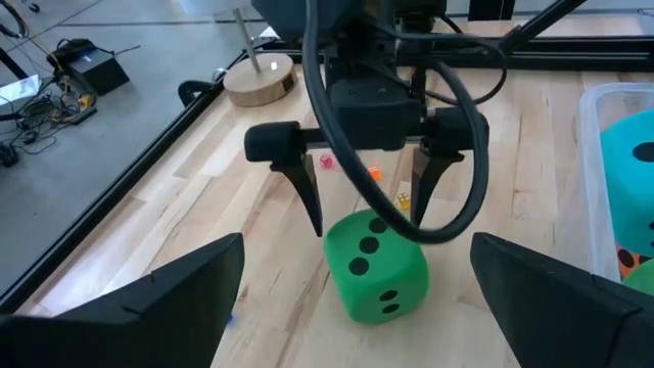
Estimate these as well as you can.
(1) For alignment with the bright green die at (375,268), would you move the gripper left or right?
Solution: right
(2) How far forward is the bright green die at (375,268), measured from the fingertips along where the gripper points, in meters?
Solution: 0.136 meters
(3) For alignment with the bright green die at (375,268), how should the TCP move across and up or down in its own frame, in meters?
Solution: right by 0.027 meters / down by 0.100 meters
